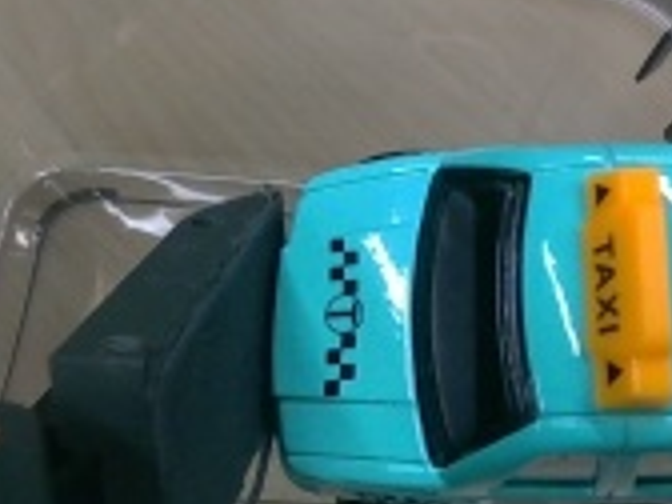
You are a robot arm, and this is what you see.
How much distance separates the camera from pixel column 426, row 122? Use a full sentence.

The depth at pixel column 426, row 122 is 0.283 m.

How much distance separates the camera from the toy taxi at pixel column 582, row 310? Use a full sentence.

The depth at the toy taxi at pixel column 582, row 310 is 0.076 m.

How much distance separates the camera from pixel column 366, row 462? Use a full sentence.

The depth at pixel column 366, row 462 is 0.082 m.

